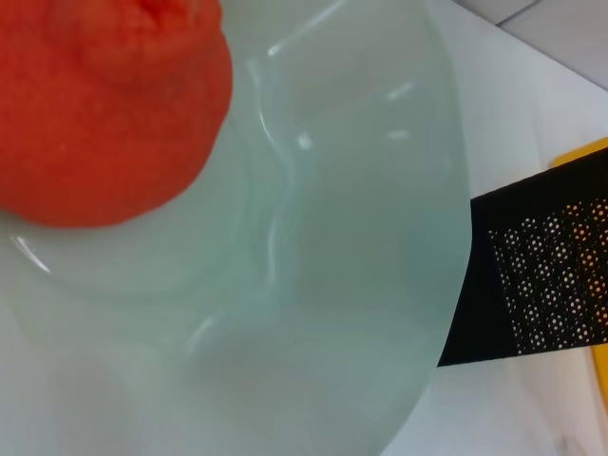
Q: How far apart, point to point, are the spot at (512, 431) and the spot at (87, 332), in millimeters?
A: About 229mm apart.
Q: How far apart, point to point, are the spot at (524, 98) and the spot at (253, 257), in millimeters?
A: About 293mm apart.
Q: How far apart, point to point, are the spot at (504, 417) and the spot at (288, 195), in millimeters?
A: About 169mm apart.
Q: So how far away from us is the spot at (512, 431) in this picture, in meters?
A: Depth: 0.306m.
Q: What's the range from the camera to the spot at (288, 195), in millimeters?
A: Approximately 250mm.
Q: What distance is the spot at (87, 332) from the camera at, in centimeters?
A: Roughly 18.1cm.
